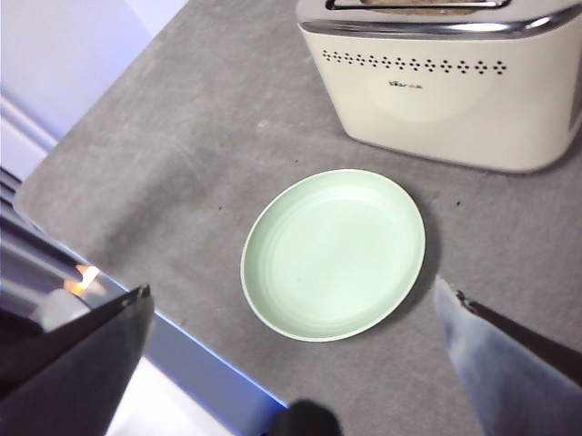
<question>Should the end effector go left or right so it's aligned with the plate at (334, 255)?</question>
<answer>right</answer>
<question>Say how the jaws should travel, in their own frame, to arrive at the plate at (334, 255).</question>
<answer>right 0.039m; down 0.126m; forward 0.279m</answer>
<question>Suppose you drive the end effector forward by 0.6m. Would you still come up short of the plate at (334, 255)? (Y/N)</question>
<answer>N</answer>
